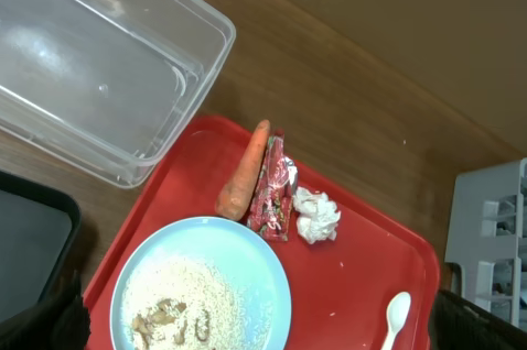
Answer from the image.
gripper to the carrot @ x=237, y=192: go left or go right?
Left
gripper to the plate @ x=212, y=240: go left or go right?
Left
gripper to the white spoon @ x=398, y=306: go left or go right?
Right
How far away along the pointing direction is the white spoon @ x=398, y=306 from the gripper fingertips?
Approx. 273 millimeters
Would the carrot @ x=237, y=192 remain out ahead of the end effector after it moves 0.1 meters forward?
Yes
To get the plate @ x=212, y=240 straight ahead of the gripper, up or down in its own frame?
Down
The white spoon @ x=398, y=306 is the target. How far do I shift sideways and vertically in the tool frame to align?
180 millimeters to the right; 274 millimeters down
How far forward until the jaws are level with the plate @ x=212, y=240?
Approx. 252 millimeters
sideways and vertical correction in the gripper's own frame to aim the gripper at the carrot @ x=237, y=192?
23 millimeters to the left; 108 millimeters down
